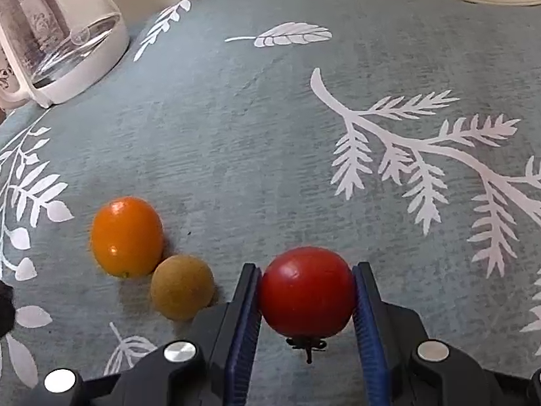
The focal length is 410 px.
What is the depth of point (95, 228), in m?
0.179
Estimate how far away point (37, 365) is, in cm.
16.1
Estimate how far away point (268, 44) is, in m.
0.313
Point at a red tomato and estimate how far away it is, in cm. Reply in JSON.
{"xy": [307, 292], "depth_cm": 10.5}
